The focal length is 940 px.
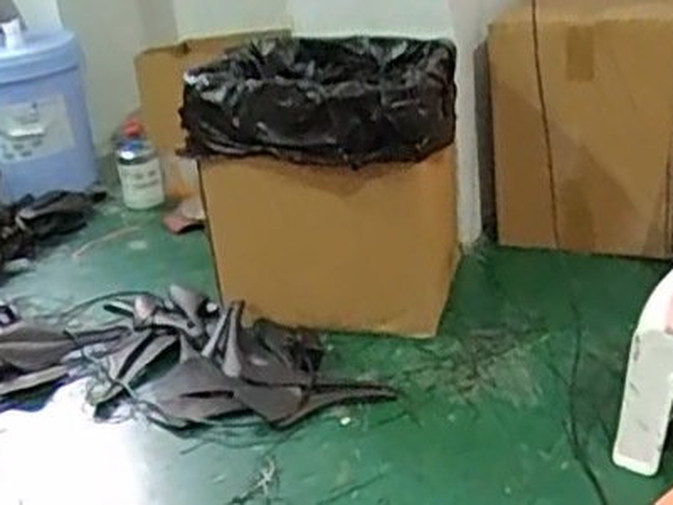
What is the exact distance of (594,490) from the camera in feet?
3.803

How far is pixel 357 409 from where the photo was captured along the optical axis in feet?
4.526

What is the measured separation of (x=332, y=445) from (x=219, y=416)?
0.190 m

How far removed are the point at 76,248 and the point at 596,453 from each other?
1.290 metres

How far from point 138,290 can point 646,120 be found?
3.256ft

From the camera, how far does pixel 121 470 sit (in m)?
1.302

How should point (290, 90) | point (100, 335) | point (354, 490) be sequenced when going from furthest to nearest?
point (100, 335) > point (290, 90) > point (354, 490)

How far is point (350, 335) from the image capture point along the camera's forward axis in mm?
1582

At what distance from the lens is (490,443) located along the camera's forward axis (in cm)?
128.3

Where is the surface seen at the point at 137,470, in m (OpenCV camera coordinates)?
(-0.277, 0.302, 1.293)

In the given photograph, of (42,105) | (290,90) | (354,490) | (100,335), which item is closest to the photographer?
(354,490)

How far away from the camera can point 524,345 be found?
58.24 inches

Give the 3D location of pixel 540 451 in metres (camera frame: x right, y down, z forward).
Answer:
(0.272, 0.266, 1.262)

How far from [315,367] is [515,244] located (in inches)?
19.60

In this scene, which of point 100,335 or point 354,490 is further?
point 100,335

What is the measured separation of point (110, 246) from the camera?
2093 millimetres

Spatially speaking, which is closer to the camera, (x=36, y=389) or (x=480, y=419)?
(x=480, y=419)

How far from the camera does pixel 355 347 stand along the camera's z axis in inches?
60.98

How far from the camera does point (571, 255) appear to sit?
1.762m

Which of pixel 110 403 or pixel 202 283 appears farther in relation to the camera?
pixel 202 283

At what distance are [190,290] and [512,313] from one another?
60.2 centimetres

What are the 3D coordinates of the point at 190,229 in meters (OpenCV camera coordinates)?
(-0.329, -0.051, 2.113)

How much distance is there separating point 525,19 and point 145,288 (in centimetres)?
90.6
